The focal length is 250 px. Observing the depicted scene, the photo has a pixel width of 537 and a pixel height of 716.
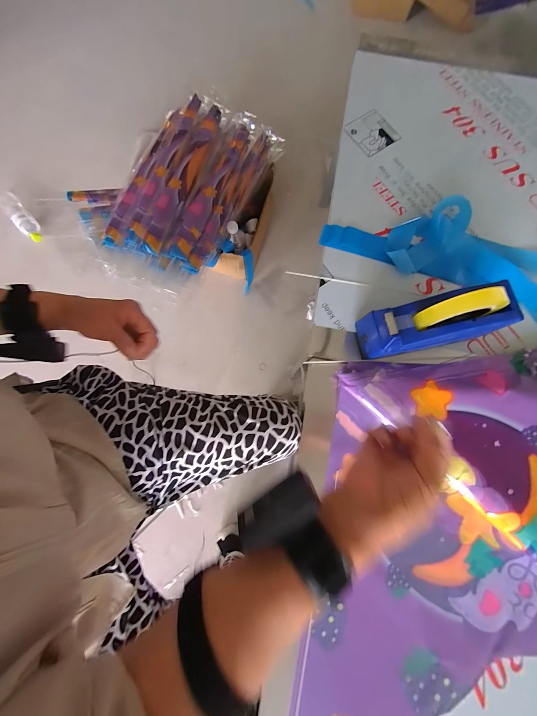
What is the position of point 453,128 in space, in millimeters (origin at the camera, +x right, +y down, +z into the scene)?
(395, -487, 529)

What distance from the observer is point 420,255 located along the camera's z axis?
1.540 ft

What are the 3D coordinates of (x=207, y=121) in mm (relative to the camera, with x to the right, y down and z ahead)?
(-174, -674, 708)

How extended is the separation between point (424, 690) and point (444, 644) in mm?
62

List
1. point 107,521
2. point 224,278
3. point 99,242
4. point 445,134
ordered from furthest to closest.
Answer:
point 224,278, point 99,242, point 445,134, point 107,521

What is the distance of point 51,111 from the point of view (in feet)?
3.664

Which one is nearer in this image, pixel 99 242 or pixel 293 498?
pixel 293 498

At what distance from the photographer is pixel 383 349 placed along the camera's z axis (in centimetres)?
37.1

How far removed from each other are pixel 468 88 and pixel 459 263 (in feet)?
1.438

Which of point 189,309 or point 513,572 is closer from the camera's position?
point 513,572

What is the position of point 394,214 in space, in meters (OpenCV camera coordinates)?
(0.249, -0.284, 0.493)

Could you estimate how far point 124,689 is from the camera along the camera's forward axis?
0.505 feet

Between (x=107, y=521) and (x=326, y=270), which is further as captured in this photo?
(x=326, y=270)

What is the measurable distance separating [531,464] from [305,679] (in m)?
0.447

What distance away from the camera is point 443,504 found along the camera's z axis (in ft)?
1.290

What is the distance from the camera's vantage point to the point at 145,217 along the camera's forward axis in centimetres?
63.4

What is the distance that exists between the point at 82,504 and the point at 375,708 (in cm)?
47.4

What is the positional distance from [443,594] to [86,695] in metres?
0.450

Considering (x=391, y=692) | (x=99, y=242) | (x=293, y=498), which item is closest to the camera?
(x=293, y=498)

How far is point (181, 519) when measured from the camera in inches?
30.59

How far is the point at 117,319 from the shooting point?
32.8 centimetres

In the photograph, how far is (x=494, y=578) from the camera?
373 mm

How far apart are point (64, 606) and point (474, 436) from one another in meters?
0.506
